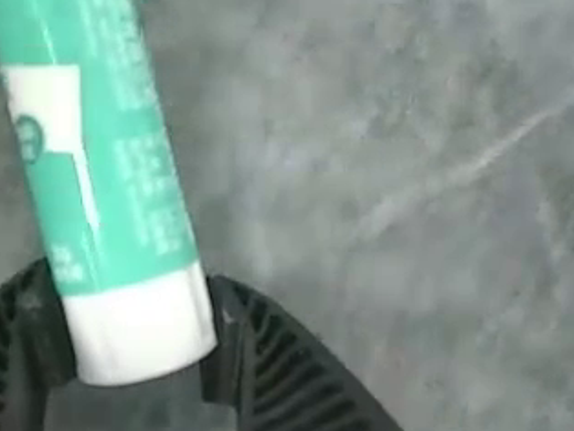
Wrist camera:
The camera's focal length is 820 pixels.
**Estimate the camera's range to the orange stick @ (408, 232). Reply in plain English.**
No orange stick in view, so I can't say.

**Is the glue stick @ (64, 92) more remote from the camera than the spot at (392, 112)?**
no

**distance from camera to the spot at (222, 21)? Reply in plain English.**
I'd say 12.3 centimeters.

